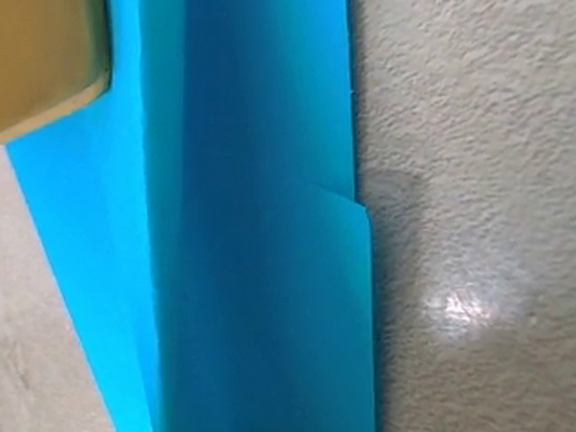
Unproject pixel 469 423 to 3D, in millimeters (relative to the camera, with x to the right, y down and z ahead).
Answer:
(17, 20, 71)

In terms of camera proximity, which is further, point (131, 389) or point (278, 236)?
point (131, 389)

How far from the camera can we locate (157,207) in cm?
7.5

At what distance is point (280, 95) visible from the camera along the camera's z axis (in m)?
0.076

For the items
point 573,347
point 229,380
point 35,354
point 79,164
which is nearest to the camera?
point 573,347

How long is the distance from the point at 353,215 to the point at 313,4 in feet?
0.070

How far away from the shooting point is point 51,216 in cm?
12.7

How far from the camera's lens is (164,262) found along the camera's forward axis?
0.075m

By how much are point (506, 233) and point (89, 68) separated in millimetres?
45

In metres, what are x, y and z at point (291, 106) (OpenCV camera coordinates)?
(0.000, -0.011, 0.075)

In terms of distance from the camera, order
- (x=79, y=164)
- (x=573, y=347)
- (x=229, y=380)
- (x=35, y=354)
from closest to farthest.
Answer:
1. (x=573, y=347)
2. (x=229, y=380)
3. (x=79, y=164)
4. (x=35, y=354)

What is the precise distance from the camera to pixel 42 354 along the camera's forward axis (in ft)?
0.552

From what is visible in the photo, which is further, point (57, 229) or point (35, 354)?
point (35, 354)

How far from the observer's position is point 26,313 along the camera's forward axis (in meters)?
0.172

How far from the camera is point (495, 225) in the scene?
0.065 metres

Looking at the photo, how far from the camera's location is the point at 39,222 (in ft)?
0.435

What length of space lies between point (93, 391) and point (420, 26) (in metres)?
0.108

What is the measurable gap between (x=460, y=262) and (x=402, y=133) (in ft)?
0.044

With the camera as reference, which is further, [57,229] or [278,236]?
[57,229]

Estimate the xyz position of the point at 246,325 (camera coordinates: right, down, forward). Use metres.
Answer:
(-0.005, 0.013, 0.084)

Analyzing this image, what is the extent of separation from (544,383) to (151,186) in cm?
4.2

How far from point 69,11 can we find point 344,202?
34 millimetres

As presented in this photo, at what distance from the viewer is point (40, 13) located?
0.070 metres
